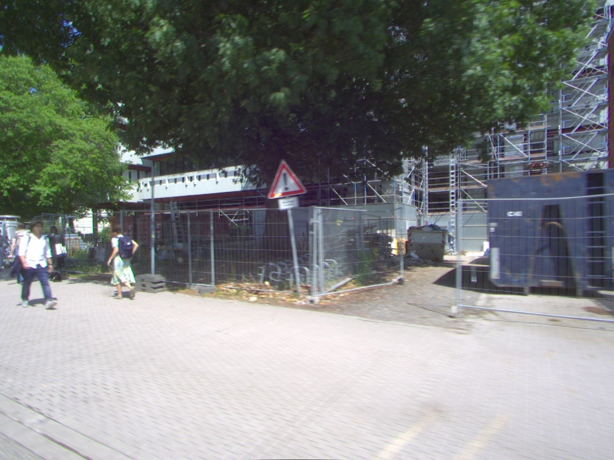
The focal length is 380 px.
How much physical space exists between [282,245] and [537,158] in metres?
23.8

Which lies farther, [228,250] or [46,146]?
[46,146]

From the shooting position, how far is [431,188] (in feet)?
125

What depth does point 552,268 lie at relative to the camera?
8.59 metres

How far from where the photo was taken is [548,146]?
34274 millimetres

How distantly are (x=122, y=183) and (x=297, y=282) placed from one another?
120 ft

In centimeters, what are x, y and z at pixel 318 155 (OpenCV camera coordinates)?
(44, -272, 1438)

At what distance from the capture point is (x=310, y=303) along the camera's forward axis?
25.6 feet

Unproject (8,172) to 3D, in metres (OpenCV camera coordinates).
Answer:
(-19.75, -3.67, 24.41)

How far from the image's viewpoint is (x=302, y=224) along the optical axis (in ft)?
94.2

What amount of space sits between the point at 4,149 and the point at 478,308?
31033mm

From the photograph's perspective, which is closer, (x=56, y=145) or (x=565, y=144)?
(x=56, y=145)

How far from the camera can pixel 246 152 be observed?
10339 millimetres

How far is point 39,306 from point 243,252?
37.7ft

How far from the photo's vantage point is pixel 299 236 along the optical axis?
89.5 ft

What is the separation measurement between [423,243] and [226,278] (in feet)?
34.0

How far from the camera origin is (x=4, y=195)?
25.7 metres

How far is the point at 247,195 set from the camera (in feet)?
134

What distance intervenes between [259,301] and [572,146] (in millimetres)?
35756

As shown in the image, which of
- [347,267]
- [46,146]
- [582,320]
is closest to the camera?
[582,320]

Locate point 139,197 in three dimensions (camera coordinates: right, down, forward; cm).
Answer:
(-1885, -346, 4206)

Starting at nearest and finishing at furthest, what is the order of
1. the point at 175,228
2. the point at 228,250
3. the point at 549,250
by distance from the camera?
the point at 549,250
the point at 228,250
the point at 175,228

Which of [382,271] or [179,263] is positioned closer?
[382,271]
